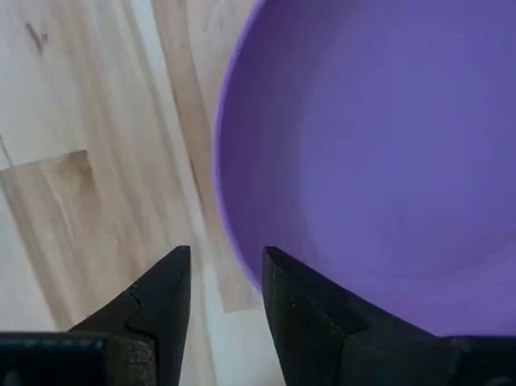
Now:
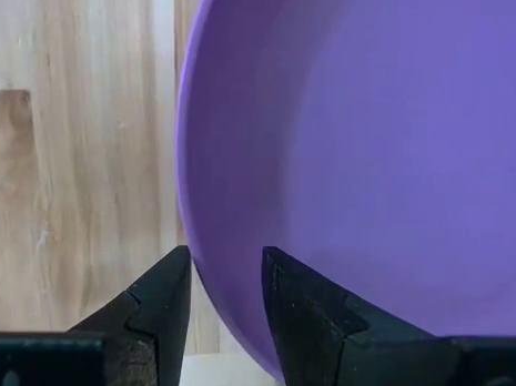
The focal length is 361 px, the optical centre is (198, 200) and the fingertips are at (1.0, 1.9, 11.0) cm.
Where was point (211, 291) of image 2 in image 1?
[247, 260]
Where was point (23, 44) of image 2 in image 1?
[77, 119]
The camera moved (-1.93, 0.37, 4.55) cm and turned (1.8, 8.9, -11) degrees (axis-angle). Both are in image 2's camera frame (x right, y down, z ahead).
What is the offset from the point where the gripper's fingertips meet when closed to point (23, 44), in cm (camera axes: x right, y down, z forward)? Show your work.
Same point in image 1: (77, 119)
Lens distortion: small
Corrected for the turn = (77, 119) rotated by (-1.8, -8.9, 11) degrees = (30, 98)
Disparity in y = 98 - 44 = 54 px
Pixels from centre = 98 - 200 = -102 px
Depth = (focal length * move down - pixels from centre * move ahead) / disparity = (361 * 0.37 - (-102) * 4.55) / 54 = (133.57 - (-464.1)) / 54 = 597.67 / 54 = 11.1 cm
Right of the camera = (x - centre x) * depth / focal length = (23 - 198) * 11.1 / 361 = -5.4 cm
Down from the camera = (y - centre y) * depth / focal length = (44 - 200) * 11.1 / 361 = -4.8 cm
From the fingertips = (right, down, depth) - fingertips = (-5.4, -4.8, 11.1) - (1.0, 1.9, 11.0) = (-6.4, -6.7, 0.1) cm
Between the fingers? no
